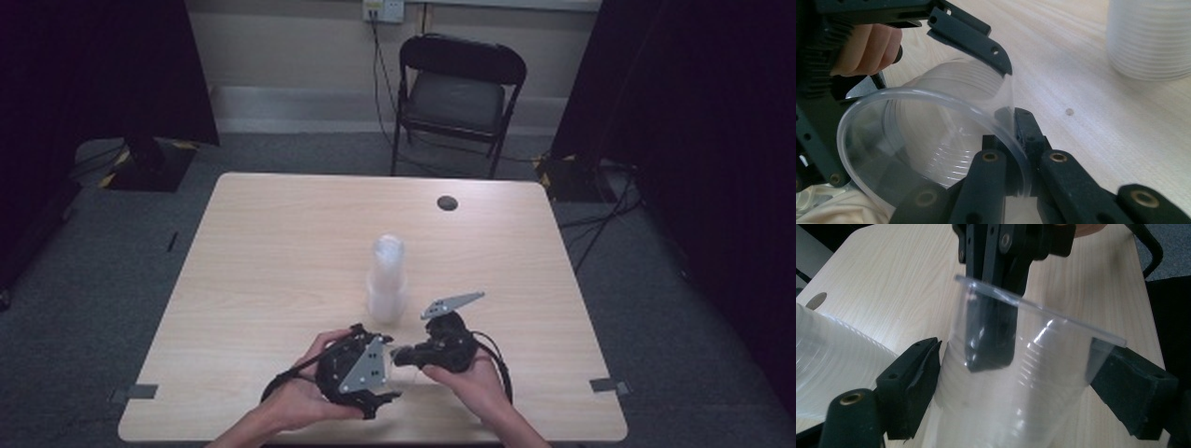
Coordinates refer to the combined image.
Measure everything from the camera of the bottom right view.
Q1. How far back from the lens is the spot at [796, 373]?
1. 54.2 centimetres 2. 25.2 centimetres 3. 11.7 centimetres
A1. 3. 11.7 centimetres

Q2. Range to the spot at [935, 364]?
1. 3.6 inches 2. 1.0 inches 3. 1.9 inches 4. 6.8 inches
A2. 1. 3.6 inches

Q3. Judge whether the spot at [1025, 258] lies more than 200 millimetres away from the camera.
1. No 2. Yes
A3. 1. No

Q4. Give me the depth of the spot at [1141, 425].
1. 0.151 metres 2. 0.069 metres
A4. 2. 0.069 metres

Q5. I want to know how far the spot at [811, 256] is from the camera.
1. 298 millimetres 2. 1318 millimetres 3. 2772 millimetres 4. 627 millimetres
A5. 2. 1318 millimetres

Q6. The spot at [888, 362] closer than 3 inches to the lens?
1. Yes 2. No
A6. 2. No

